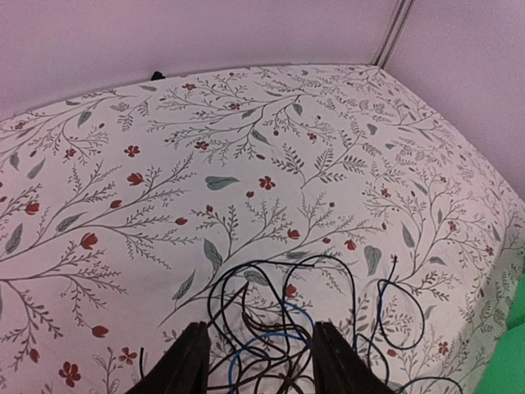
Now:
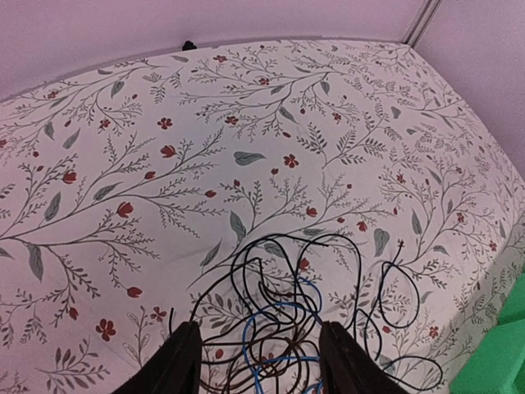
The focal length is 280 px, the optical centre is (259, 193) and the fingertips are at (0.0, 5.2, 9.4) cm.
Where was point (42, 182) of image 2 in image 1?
[4, 213]
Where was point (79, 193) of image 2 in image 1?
[42, 224]
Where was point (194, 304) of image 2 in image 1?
[167, 344]
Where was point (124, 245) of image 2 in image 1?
[88, 279]
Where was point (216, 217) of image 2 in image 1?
[188, 245]
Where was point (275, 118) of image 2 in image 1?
[247, 141]
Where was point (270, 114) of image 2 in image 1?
[242, 137]
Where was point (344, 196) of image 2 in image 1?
[327, 215]
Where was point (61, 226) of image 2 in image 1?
[22, 260]
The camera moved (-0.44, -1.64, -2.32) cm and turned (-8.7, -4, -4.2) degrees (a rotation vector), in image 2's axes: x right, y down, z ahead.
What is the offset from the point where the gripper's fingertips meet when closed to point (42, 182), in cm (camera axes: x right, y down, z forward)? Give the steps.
Match in image 1: (4, 213)
Lens distortion: too large to triangulate
Depth by eye: about 22.3 cm
Right of the camera: about -21.9 cm
Down from the camera: about -1.1 cm
From the fingertips = (right, down, depth) - fingertips = (-21.9, -1.1, 22.3) - (0.0, 5.2, 9.4) = (-21.9, -6.3, 12.9) cm
Between the fingers? no
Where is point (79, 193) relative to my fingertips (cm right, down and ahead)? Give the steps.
Match in image 1: (42, 224)
Lens distortion: too large to triangulate
Depth by eye: about 22.8 cm
Right of the camera: about -17.0 cm
Down from the camera: about 0.0 cm
From the fingertips = (right, down, depth) - fingertips = (-17.0, 0.0, 22.8) - (0.0, 5.2, 9.4) = (-17.0, -5.2, 13.4) cm
Between the fingers? no
